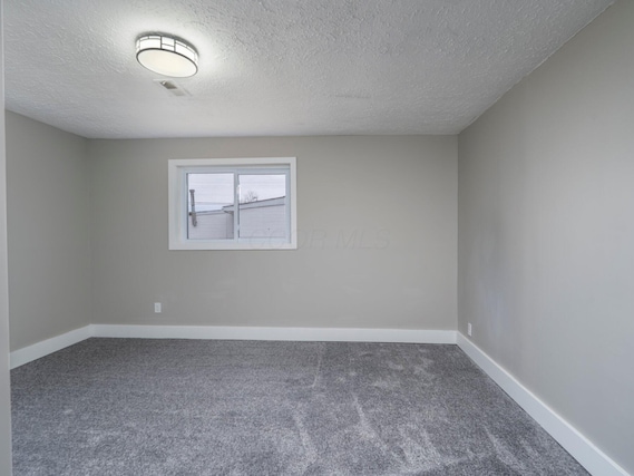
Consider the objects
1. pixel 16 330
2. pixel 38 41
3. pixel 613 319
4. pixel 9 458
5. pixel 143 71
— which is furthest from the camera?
pixel 16 330

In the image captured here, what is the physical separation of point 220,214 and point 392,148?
2.22 m

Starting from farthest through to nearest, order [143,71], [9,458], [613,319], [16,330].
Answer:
1. [16,330]
2. [143,71]
3. [613,319]
4. [9,458]

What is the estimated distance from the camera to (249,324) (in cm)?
347

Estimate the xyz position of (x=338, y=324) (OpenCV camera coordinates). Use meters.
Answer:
(0.25, 1.01, 3.40)

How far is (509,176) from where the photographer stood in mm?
2269

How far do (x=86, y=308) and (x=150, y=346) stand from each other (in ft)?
3.37

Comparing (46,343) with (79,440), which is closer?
(79,440)

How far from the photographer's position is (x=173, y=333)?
350 centimetres

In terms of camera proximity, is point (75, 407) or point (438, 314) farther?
point (438, 314)

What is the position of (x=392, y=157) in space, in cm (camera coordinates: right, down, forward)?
(87, -91, 335)

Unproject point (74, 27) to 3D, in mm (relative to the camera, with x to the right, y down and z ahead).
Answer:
(-1300, -1126, 1581)

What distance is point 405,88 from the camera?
2.23m

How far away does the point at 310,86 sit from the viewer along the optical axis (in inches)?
87.1

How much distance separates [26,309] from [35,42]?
248cm

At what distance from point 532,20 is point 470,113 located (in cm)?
121

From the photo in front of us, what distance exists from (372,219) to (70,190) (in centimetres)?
346

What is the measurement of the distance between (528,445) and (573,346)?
0.65 meters

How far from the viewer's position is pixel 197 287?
351cm

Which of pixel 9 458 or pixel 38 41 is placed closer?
pixel 9 458

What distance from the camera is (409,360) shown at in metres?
2.86

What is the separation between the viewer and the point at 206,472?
1.56 m

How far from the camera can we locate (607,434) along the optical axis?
1.45 m
